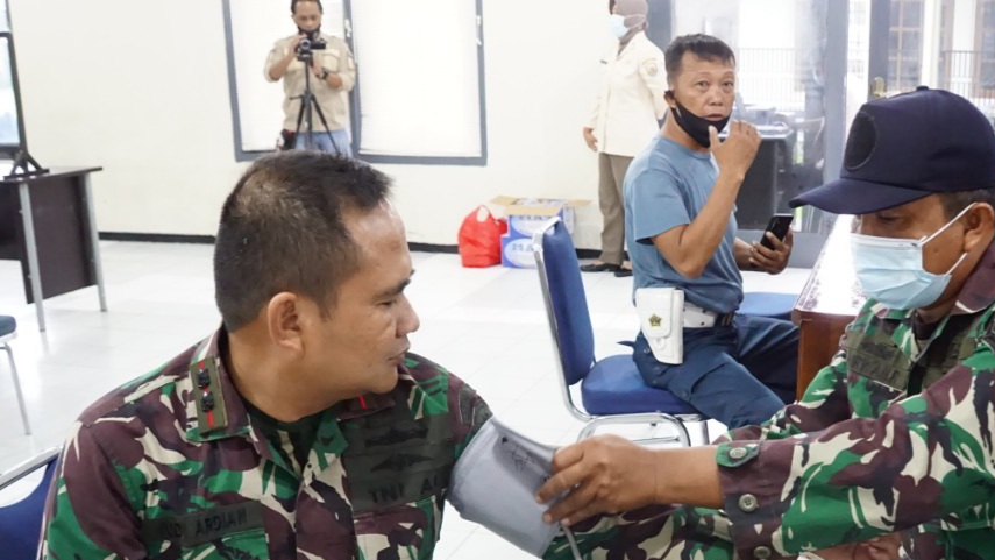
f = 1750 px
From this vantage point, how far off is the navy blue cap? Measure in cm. 213
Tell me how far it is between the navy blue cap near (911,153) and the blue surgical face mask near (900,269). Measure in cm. 15
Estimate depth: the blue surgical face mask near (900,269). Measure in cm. 220
